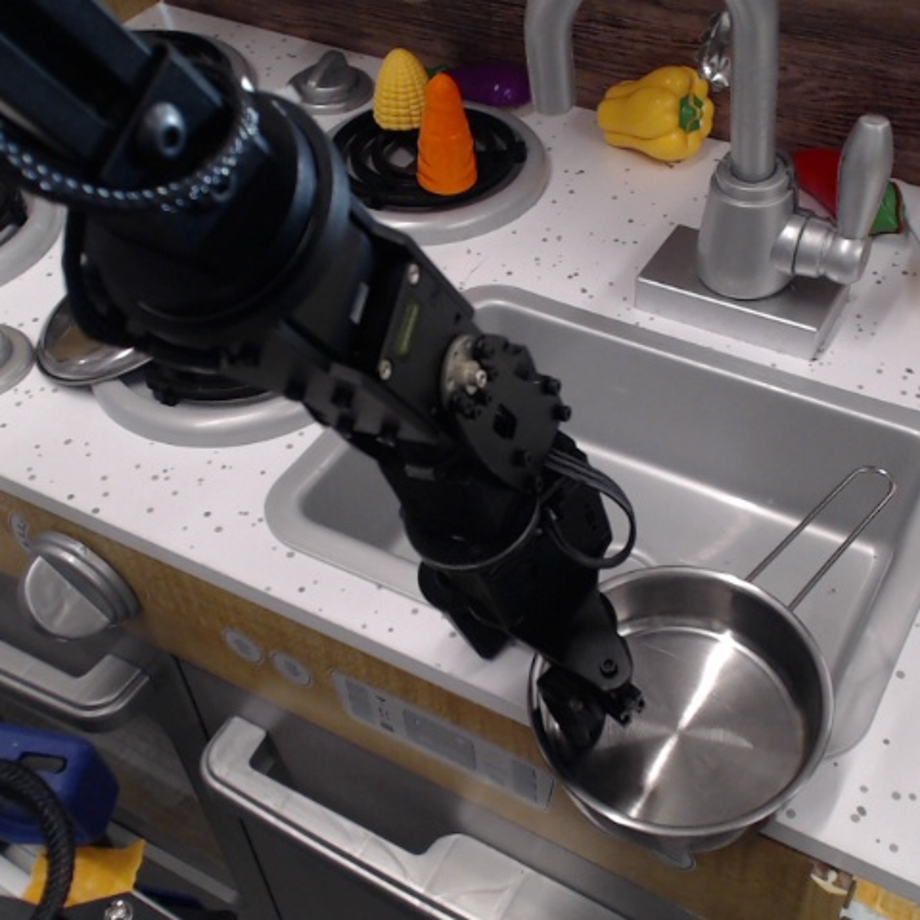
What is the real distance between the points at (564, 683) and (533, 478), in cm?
7.7
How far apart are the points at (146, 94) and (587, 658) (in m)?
0.218
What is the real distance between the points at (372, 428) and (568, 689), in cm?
12.2
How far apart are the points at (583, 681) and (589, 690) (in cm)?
0.6
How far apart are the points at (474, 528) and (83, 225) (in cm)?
14.7
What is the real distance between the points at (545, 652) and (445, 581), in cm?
5.7
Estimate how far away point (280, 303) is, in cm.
20.2
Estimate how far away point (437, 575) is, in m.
0.391
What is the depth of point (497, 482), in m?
0.312
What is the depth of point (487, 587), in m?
0.336
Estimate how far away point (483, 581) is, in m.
0.333
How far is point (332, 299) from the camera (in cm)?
23.0
